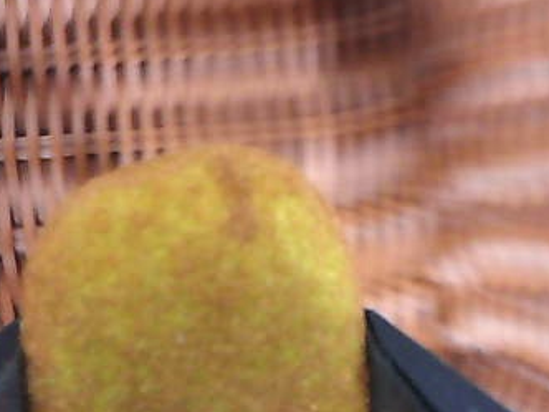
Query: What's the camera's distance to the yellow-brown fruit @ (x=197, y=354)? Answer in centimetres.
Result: 10.1 centimetres
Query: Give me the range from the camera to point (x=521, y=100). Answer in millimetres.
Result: 163 millimetres
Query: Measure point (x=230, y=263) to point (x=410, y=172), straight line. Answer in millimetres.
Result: 96 millimetres
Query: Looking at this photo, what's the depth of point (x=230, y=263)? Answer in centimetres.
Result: 10.3 centimetres
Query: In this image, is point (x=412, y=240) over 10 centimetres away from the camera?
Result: yep
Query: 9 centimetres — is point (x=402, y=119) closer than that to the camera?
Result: nope
